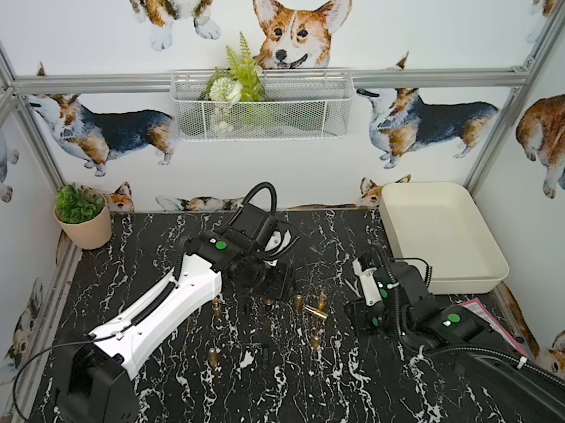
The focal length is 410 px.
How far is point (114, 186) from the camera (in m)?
1.197
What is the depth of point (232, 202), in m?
1.261
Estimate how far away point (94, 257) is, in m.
1.140
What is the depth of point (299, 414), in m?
0.859
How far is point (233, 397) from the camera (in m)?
0.883
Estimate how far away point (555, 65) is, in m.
0.899
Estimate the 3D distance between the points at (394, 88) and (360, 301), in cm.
58.0
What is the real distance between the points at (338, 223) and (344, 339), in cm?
38.4
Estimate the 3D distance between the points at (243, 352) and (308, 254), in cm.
34.5
